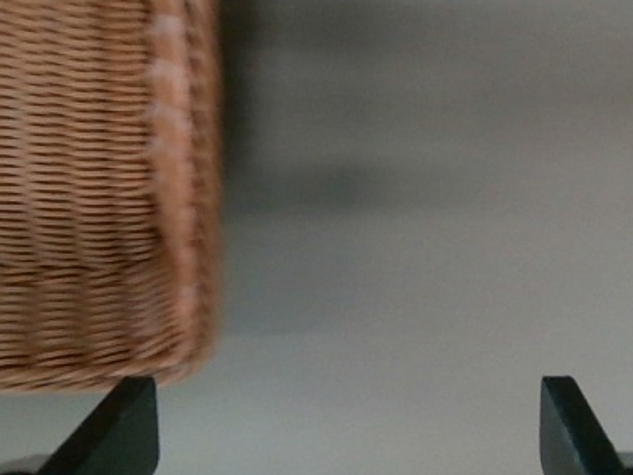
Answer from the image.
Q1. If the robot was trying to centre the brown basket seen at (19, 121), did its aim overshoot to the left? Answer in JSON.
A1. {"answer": "no"}

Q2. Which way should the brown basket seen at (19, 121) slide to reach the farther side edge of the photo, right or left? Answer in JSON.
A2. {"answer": "right"}

